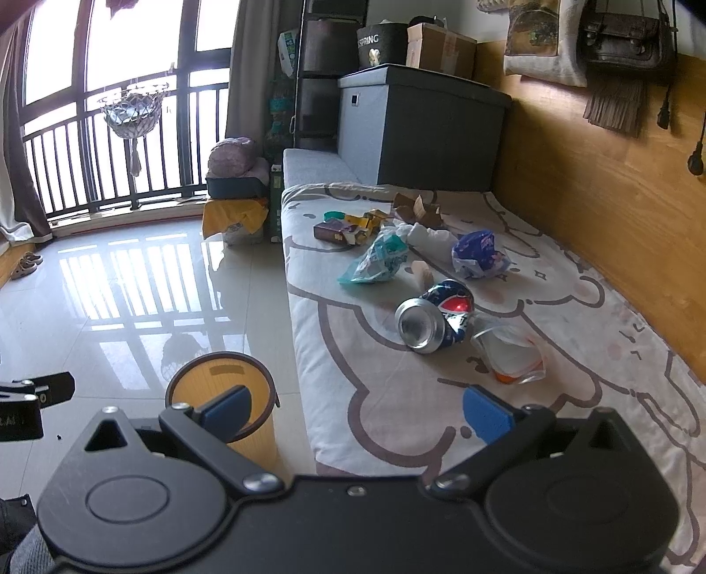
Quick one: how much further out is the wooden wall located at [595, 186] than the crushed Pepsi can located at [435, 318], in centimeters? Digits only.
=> 18.7
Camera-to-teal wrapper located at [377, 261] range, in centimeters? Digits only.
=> 44.2
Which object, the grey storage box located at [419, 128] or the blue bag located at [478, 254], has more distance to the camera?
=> grey storage box
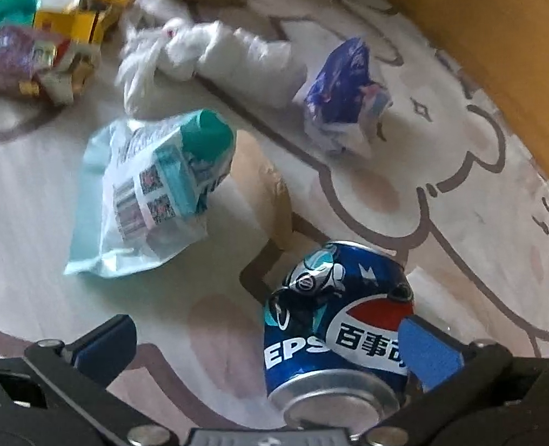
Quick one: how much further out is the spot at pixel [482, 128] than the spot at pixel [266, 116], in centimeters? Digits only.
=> 15.2
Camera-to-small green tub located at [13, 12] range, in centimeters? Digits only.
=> 25.3
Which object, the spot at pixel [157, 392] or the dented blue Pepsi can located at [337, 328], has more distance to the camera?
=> dented blue Pepsi can located at [337, 328]
